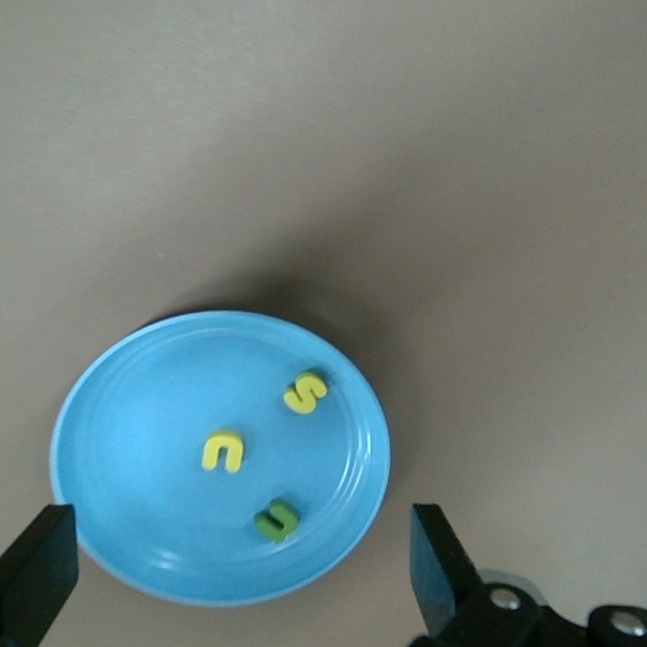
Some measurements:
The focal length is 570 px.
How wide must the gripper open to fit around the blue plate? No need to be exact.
My estimate is 0.20 m.

